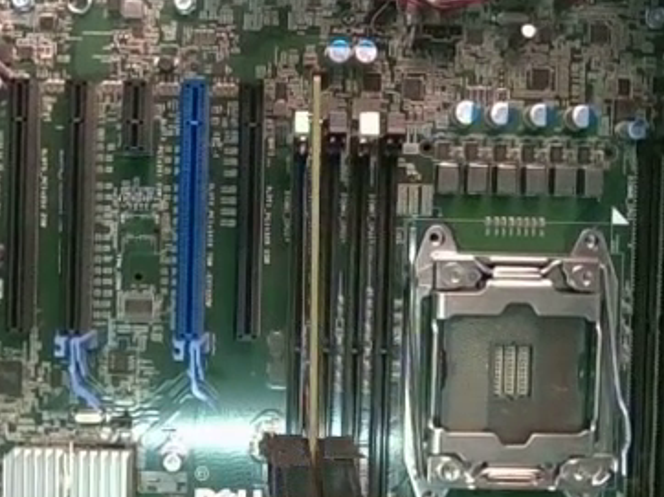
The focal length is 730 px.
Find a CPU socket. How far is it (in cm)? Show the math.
Pixel: (512, 375)
Endpoints: (515, 488), (518, 255)
Size in pixels = sqrt((518 - 515)^2 + (488 - 255)^2) = 233 px
True size: about 8.4 cm
Distance = focal length * true size / size in pixels = 730 * 8.4 / 233 = 26.3 cm
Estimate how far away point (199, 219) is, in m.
0.26
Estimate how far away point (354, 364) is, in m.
0.26
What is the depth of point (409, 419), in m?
0.26
